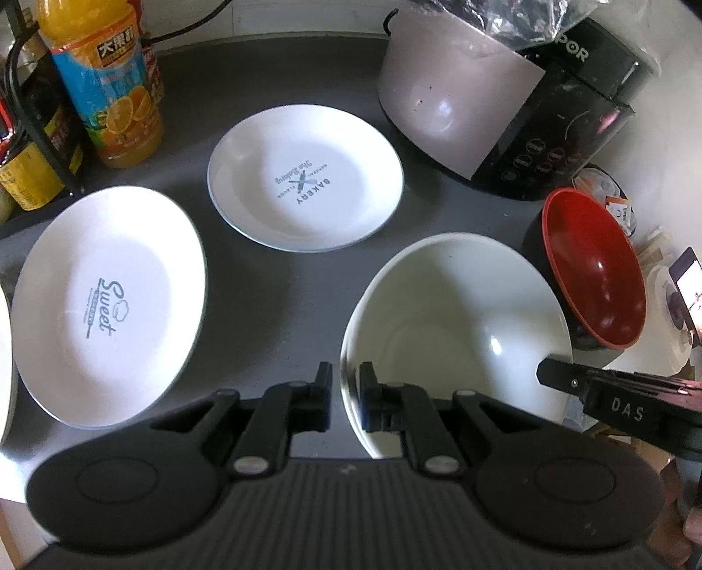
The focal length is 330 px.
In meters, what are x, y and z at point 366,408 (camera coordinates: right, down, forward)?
(0.006, 0.040, 0.104)

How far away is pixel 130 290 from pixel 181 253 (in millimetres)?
63

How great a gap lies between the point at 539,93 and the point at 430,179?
162 millimetres

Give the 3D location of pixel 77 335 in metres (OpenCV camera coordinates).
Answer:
(-0.239, 0.040, 0.213)

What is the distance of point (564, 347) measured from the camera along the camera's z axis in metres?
0.175

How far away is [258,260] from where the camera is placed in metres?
0.271

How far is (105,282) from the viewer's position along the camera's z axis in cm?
23.3

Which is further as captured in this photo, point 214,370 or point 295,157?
point 295,157

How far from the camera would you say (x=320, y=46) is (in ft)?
1.175

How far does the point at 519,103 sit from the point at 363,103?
21.0 cm

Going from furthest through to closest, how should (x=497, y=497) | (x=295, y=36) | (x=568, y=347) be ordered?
(x=295, y=36), (x=568, y=347), (x=497, y=497)

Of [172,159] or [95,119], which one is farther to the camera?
[172,159]

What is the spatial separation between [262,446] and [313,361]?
0.187m

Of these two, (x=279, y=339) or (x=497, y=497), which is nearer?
(x=497, y=497)

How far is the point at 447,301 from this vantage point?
210mm

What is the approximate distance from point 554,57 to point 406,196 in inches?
7.97

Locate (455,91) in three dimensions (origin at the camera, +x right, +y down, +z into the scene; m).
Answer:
(0.094, -0.174, 0.236)

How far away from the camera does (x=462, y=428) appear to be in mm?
81

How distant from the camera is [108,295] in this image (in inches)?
9.06

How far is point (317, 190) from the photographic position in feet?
0.978

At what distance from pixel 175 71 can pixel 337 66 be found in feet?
0.741

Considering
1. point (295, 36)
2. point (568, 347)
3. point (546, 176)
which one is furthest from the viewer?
point (295, 36)

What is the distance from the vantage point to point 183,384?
226 millimetres
